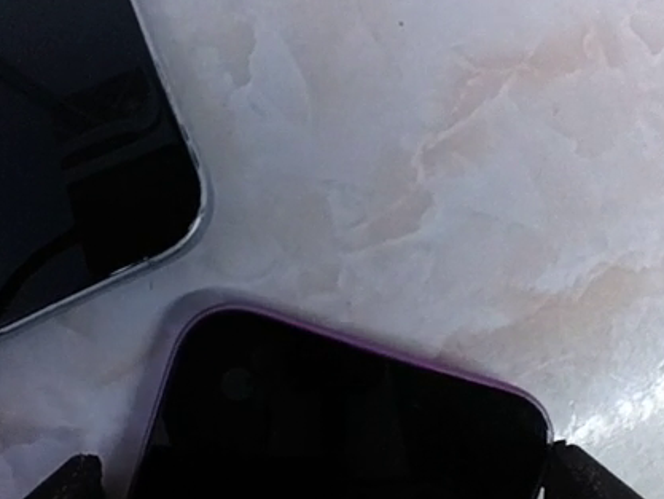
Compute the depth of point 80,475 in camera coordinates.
8.7 centimetres

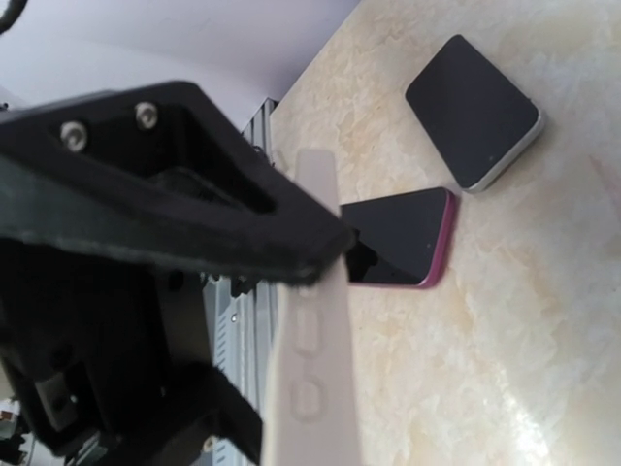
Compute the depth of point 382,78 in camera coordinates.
46.6 centimetres

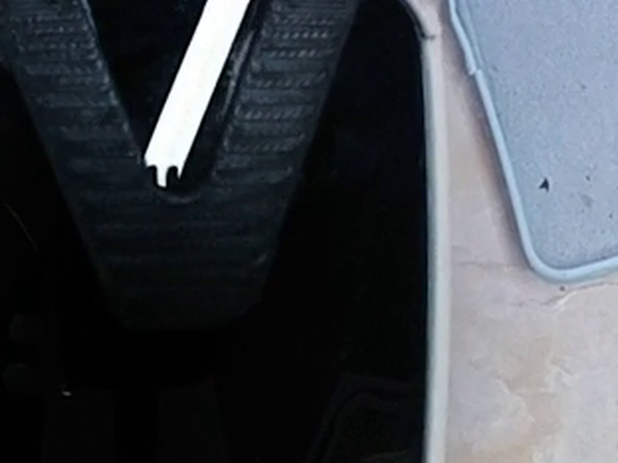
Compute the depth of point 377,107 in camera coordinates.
8.5 centimetres

